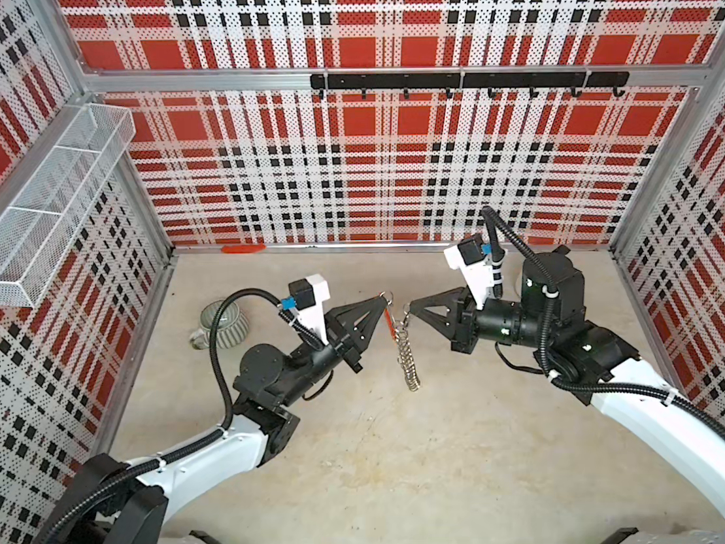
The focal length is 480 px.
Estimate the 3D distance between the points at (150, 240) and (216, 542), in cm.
80.1
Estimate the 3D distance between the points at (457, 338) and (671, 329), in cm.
71.4
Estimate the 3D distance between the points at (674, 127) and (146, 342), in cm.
124.2
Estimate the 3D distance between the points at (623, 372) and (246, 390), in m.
0.43
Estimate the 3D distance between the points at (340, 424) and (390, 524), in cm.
20.6
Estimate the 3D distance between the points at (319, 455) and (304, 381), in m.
0.30
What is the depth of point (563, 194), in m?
1.18
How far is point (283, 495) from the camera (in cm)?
85.6
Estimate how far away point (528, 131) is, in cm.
104.7
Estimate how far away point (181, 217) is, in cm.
121.7
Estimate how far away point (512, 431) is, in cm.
92.5
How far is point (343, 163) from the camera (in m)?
1.11
